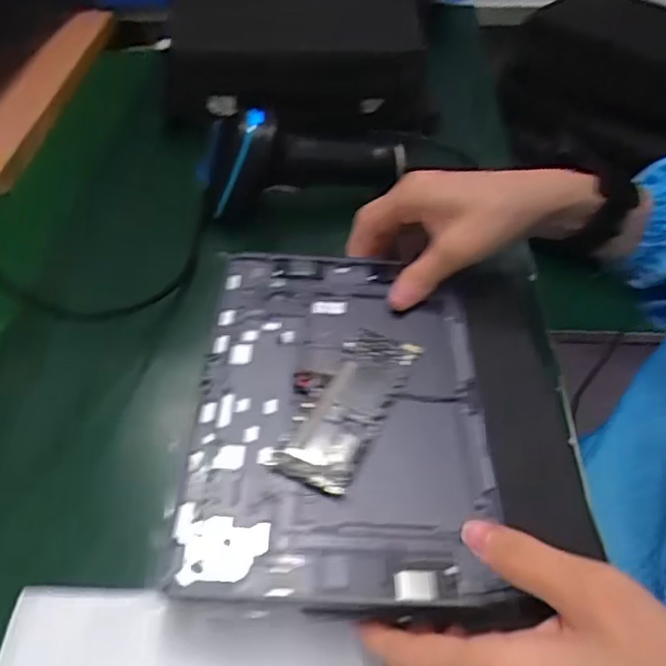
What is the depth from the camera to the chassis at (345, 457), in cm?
38.0
